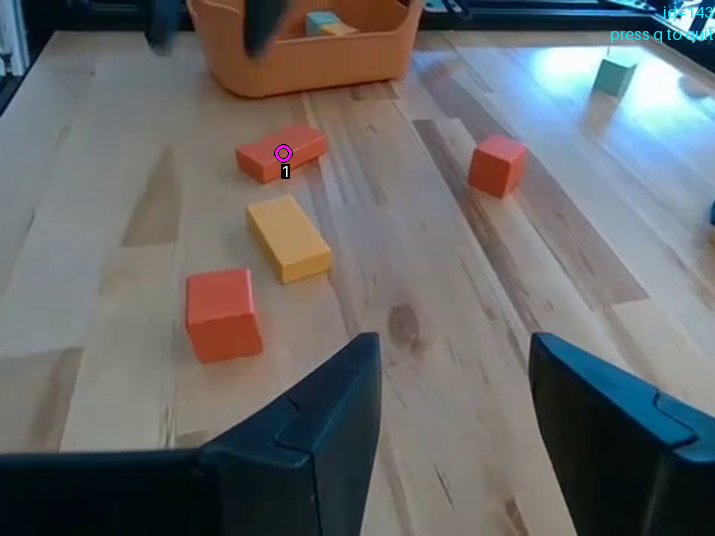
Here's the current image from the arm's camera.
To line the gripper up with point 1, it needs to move 0.103 m left.
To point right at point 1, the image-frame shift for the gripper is up.
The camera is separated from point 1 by 0.339 m.
